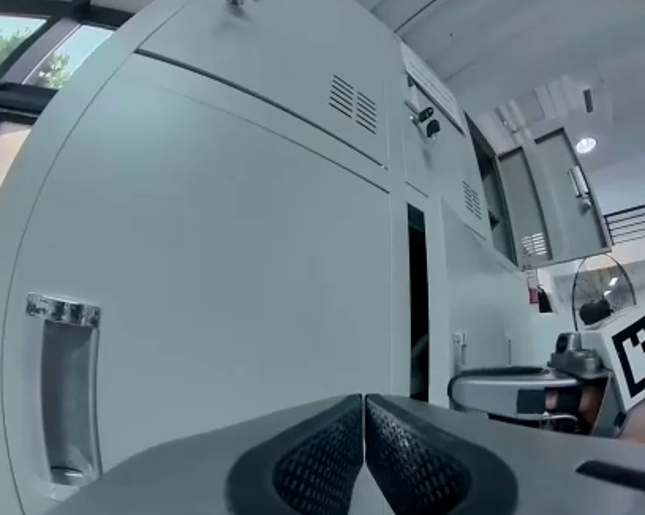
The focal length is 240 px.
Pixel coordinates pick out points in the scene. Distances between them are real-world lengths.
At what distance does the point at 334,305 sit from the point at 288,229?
0.213ft

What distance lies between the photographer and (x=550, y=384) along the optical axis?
11.0 centimetres

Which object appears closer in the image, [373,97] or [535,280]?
[373,97]

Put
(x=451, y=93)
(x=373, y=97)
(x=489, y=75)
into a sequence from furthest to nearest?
(x=489, y=75)
(x=451, y=93)
(x=373, y=97)

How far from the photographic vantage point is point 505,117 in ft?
11.33

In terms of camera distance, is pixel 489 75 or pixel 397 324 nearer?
pixel 397 324

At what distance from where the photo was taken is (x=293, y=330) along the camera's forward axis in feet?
0.51

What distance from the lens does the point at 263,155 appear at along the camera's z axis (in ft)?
0.57

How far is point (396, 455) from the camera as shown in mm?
71

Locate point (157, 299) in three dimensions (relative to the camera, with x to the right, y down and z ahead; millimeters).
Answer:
(-89, 21, 117)

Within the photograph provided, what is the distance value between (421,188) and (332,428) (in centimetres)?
29.1

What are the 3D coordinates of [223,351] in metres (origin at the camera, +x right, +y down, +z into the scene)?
(-0.058, 0.053, 0.129)

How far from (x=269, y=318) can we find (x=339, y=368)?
0.214ft

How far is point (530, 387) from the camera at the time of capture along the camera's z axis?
118 mm

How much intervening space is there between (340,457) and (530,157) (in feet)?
2.95

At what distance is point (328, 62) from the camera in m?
0.25

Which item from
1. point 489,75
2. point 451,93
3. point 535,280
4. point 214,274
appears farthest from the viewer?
point 489,75

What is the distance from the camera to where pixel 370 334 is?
0.619ft

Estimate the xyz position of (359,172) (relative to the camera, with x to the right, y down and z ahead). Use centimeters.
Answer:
(3.5, -8.4, 22.9)

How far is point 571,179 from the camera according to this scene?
17.51 inches

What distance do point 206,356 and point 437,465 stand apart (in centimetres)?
12.2

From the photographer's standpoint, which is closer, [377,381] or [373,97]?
[377,381]

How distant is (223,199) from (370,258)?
0.417 feet
